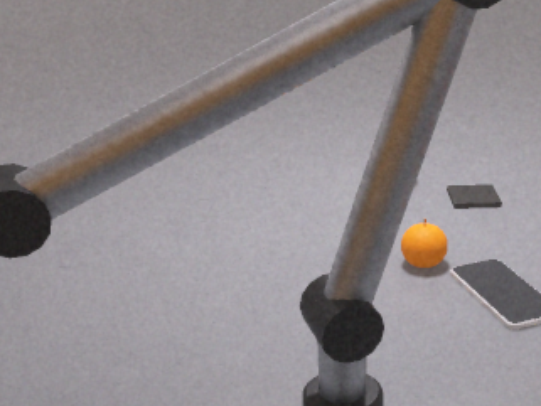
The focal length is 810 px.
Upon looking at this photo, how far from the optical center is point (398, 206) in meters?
0.67

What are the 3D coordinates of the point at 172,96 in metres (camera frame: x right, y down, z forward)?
(-0.075, -0.083, 0.650)

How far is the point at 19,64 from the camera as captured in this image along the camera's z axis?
7.105 feet

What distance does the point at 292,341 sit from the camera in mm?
898

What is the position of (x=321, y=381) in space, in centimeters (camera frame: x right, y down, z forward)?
(4.6, 16.4, 73.7)

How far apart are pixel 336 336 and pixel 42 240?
0.25 metres

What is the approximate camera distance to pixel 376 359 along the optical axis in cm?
85.3

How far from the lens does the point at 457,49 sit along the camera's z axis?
63.1 cm

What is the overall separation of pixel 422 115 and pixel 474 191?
63.1cm

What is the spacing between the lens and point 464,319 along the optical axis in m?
0.92

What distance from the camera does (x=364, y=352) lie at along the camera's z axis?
70.3cm

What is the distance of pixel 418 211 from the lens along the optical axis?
1.20m
